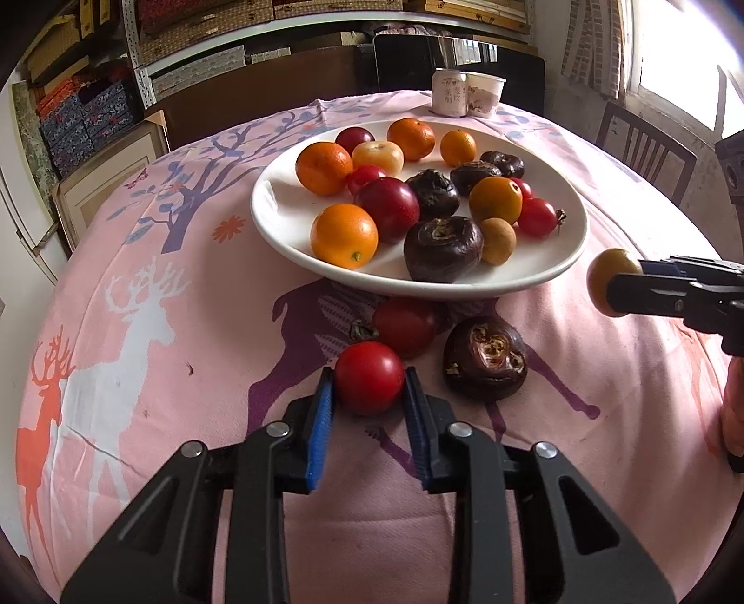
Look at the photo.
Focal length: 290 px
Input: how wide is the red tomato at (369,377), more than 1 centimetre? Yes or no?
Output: Yes.
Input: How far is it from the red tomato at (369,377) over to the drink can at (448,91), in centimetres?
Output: They're about 49.2 centimetres apart.
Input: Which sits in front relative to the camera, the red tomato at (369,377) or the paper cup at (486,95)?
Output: Going with the red tomato.
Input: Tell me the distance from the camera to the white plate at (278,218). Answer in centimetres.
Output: 18.7 centimetres.
